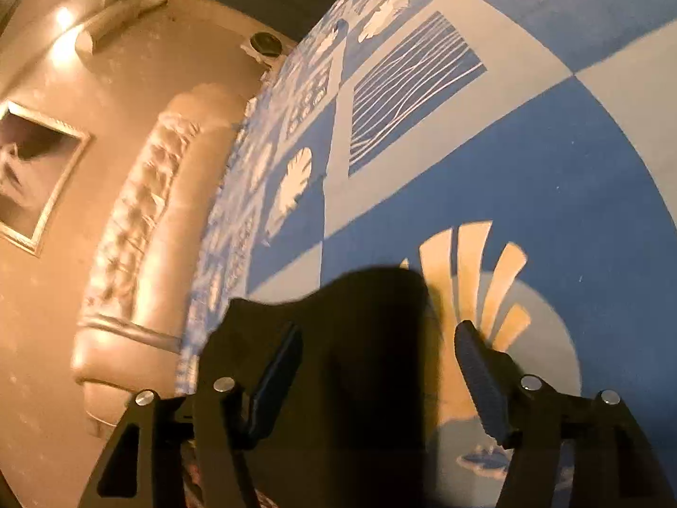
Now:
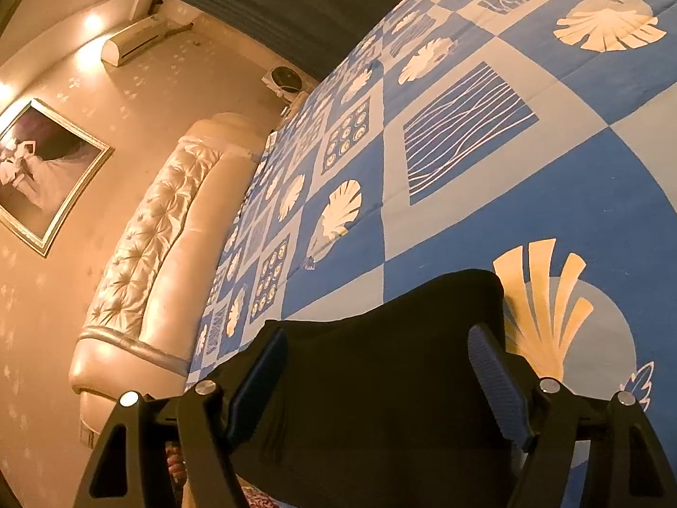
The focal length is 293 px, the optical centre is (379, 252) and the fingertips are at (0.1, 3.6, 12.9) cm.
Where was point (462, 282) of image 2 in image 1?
[371, 279]
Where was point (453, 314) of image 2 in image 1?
[372, 313]
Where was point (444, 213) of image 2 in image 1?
[377, 186]
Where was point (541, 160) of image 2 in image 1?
[484, 118]
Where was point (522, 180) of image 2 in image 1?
[460, 145]
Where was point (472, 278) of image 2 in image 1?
[381, 274]
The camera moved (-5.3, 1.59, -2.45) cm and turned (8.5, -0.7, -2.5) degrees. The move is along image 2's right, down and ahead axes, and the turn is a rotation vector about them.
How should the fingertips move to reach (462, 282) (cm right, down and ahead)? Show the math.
In image 1: (371, 279)
Lens distortion: small
Corrected for the turn = (371, 279) rotated by (-8.5, 0.7, 2.5) degrees = (372, 323)
Disparity in x = 372 − 462 = -90 px
Pixels from centre = 372 − 379 = -7 px
Depth = (focal length × move right − pixels from centre × move ahead) / disparity = (293 × (-5.3) − (-7) × (-2.45)) / (-90) = (-1552.9 − 17.15) / (-90) = -1570.05 / (-90) = 17.4 cm
Right of the camera ≈ 5.1 cm
Down from the camera ≈ 1.8 cm
Offset = (right, down, depth) − fingertips = (5.1, 1.8, 17.4) − (0.1, 3.6, 12.9) = (5.0, -1.8, 4.5) cm
Between the fingers? no
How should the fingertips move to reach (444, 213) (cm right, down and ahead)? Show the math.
In image 1: (377, 186)
Lens distortion: small
Corrected for the turn = (377, 186) rotated by (-8.5, 0.7, 2.5) degrees = (382, 231)
Disparity in x = 382 − 444 = -62 px
Pixels from centre = 382 − 379 = 3 px
Depth = (focal length × move right − pixels from centre × move ahead) / disparity = (293 × (-5.3) − 3 × (-2.45)) / (-62) = (-1552.9 − (-7.35)) / (-62) = -1545.55 / (-62) = 24.9 cm
Right of the camera = (x − centre x) × depth / focal length = (444 − 379) × 24.9 / 293 = 5.5 cm
Down from the camera = (y − centre y) × depth / focal length = (213 − 252) × 24.9 / 293 = -3.3 cm
Offset = (right, down, depth) − fingertips = (5.5, -3.3, 24.9) − (0.1, 3.6, 12.9) = (5.4, -6.9, 12.0) cm
Between the fingers? no
